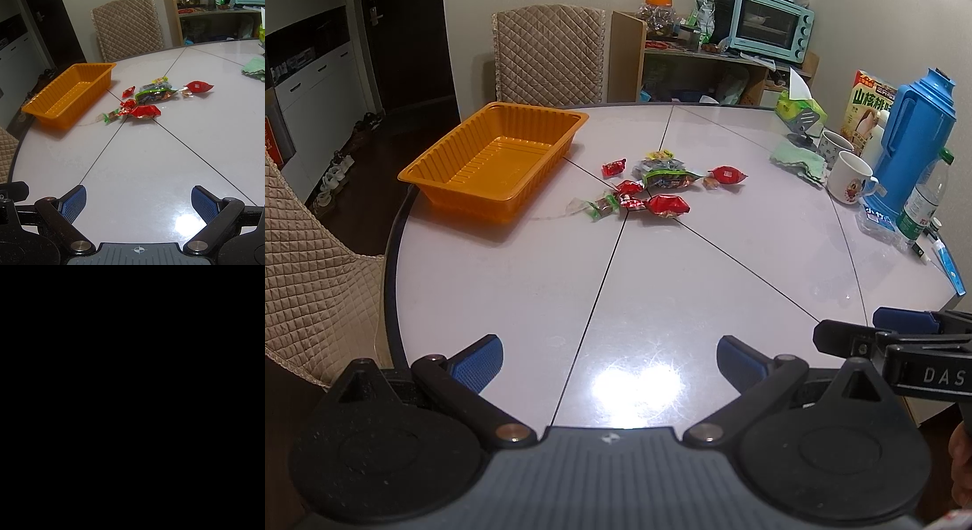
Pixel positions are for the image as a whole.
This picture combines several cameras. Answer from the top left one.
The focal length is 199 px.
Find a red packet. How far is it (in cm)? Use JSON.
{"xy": [146, 111], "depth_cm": 44.3}
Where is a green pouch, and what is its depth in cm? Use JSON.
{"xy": [155, 95], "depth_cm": 48.6}
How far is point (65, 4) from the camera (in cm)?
119.4
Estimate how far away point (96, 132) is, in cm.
48.0
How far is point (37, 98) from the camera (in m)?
0.583
